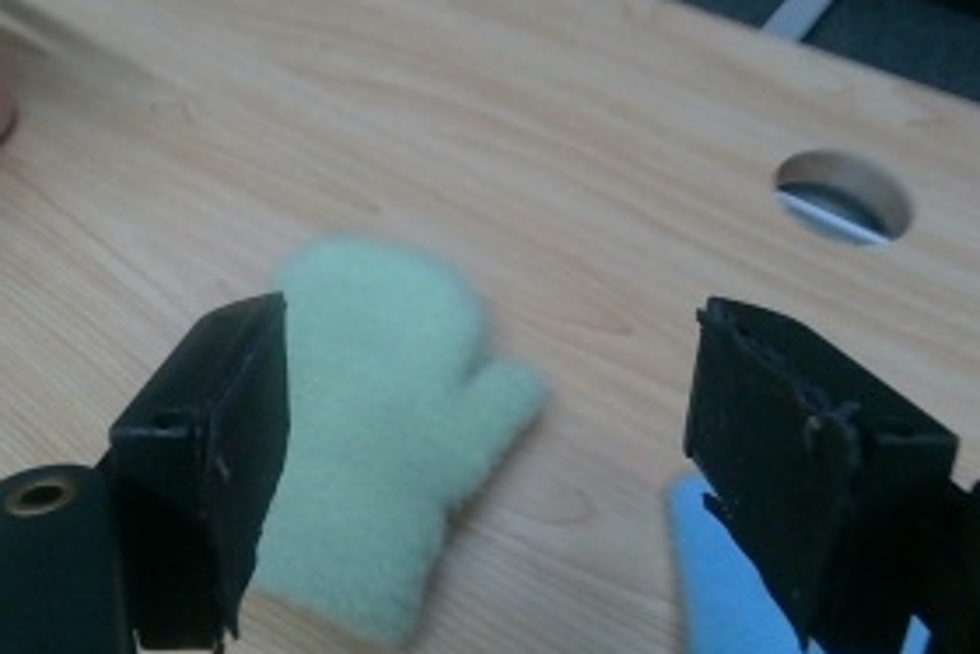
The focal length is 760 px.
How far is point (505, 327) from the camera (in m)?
0.249
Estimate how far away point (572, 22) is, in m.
0.351
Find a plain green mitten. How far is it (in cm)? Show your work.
Location: (414, 410)
Edges: (289, 598), (444, 265)
Size in the image = √((444 - 289)² + (598 - 265)²) = 367 px
True size ≈ 10.3 cm
Depth = focal length · true size / size in the image = 760 · 10.3 / 367 = 21.3 cm
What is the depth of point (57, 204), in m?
0.279
